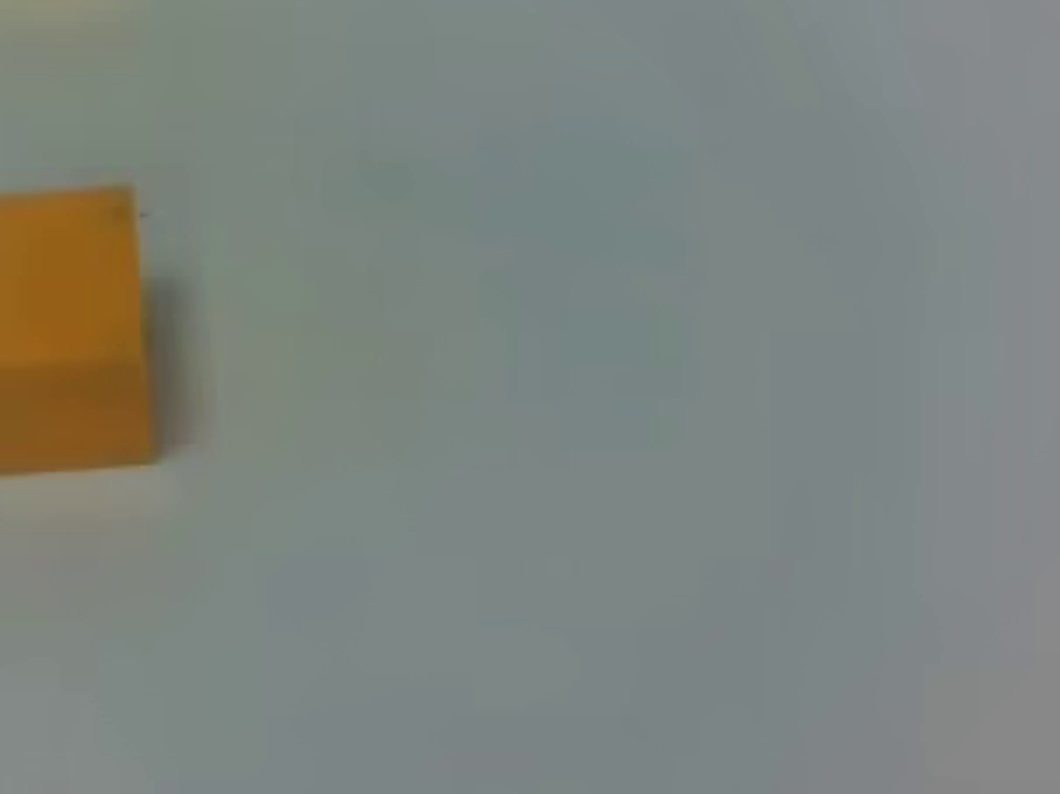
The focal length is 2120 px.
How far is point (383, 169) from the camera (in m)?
0.467
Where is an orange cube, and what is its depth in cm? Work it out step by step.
Location: (36, 365)
Endpoints: (26, 197), (47, 469)
Size in the image = sqrt((47 - 26)^2 + (469 - 197)^2) = 273 px
True size: about 5.3 cm
Distance from the camera = focal length * true size / size in the image = 2120 * 5.3 / 273 = 41.2 cm
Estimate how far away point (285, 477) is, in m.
0.417
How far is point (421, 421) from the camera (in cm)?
42.6
